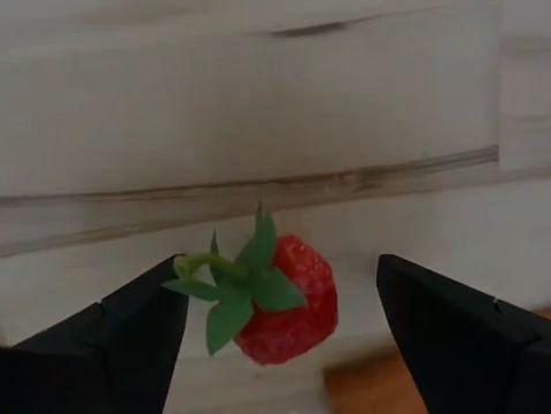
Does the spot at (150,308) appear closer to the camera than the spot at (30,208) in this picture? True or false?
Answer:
true
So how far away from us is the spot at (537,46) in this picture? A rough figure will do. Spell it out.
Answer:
ten centimetres
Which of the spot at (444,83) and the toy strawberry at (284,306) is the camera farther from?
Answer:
the spot at (444,83)
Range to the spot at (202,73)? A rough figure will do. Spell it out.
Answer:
ten centimetres
